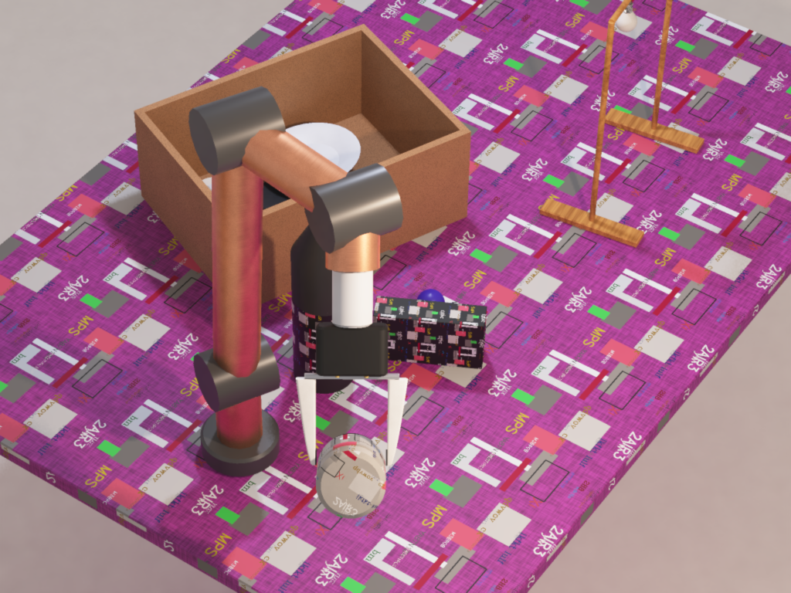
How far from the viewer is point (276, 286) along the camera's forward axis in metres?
3.322

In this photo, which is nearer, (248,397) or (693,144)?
(248,397)

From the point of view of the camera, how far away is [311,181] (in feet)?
8.632

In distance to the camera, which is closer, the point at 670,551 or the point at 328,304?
the point at 328,304

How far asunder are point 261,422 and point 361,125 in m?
0.703

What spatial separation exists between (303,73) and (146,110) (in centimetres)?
27.1

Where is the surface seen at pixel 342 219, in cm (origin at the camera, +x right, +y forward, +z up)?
(-6.1, 260.7, 8.8)

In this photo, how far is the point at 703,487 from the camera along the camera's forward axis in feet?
13.510

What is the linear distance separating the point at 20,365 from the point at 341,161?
0.592 meters

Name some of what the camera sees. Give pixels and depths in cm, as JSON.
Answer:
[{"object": "bulb", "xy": [627, 19], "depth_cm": 323.9}, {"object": "jar", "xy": [351, 476], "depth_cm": 265.6}]

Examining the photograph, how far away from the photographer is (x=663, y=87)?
3693 millimetres

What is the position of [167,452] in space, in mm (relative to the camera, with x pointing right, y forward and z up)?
(-313, 3122, -214)

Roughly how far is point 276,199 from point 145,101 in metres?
1.501

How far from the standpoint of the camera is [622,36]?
3786 millimetres

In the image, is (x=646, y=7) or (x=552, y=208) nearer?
(x=552, y=208)

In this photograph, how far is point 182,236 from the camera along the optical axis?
339.7 centimetres

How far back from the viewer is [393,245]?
341.3 cm

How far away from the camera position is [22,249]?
3.404m
